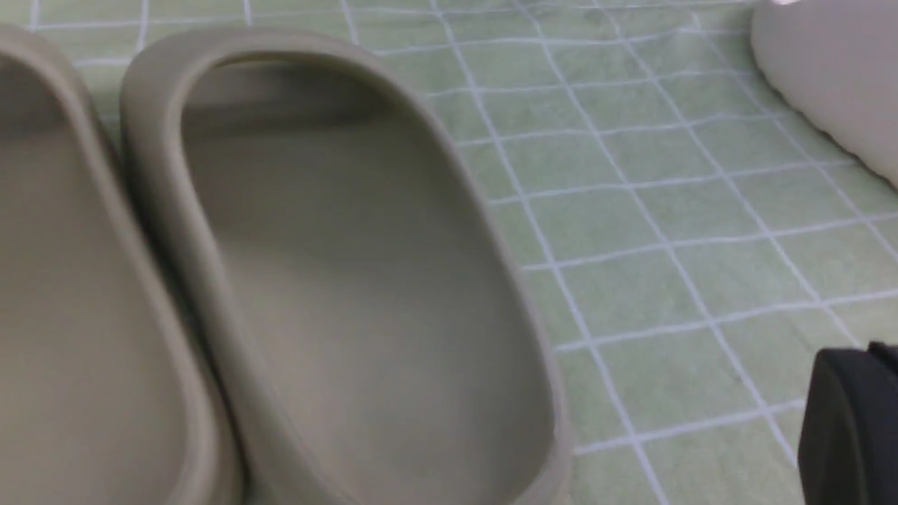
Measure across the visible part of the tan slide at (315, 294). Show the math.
Real span ≈ 8.9 cm
Endpoints: (208, 339), (489, 223)
Span in the image = sqrt((489 - 208)^2 + (339 - 223)^2) = 304 px
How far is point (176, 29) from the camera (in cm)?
39.6
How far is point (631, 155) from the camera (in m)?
0.371
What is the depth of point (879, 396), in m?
0.100
